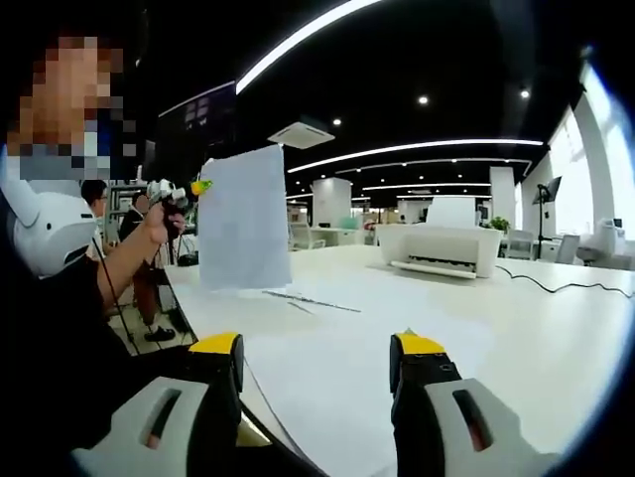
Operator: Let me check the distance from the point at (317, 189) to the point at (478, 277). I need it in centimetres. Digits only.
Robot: 495.3
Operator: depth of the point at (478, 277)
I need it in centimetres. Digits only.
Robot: 47.8
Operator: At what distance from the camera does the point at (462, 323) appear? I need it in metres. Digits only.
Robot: 0.248
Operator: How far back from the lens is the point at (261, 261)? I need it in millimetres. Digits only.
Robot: 403
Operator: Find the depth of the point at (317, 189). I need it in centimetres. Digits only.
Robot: 519.3
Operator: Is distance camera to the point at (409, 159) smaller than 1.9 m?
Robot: no
